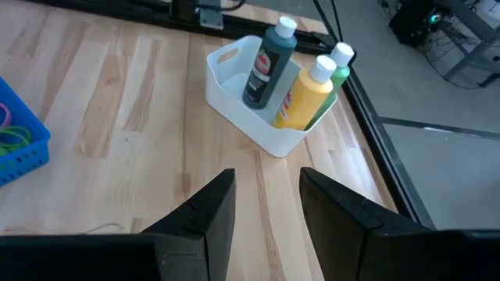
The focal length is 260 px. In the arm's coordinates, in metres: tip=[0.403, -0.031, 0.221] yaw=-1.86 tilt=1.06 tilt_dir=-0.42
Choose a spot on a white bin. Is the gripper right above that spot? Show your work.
White bin: pixel (233, 101)
Where the gripper would land: below the picture
Offset right in the picture ≈ 0.006 m
Offset up in the picture ≈ 0.237 m
Picture right, in the arm's axes = (cos(yaw), sin(yaw)) = (cos(-1.86), sin(-1.86)) = (-0.285, -0.958)
Picture up, in the arm's axes = (-sin(yaw), cos(yaw)) = (0.958, -0.285)
Move = offset right · picture right + offset up · picture up = 0.006 · (-0.285, -0.958) + 0.237 · (0.958, -0.285) = (0.225, -0.073) m
Goal = tip + move = (0.403, -0.031) + (0.225, -0.073) = (0.628, -0.104) m
Length of the move = √(0.225² + (-0.073)²) = 0.237 m
Lined up (within 0.02 m)? 0.237 ≥ 0.02, so no
